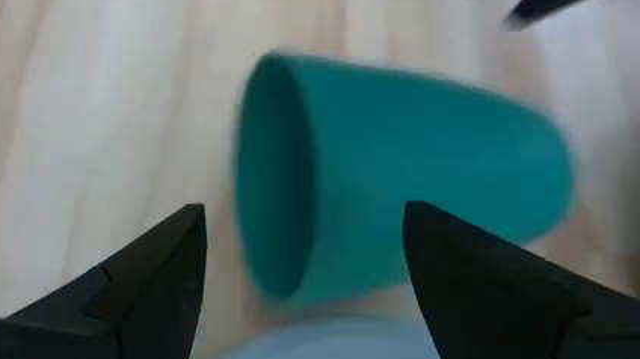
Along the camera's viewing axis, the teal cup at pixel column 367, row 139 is 13 centimeters out.
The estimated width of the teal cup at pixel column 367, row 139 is 7 centimeters.
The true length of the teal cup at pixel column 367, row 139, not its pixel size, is 11 centimeters.
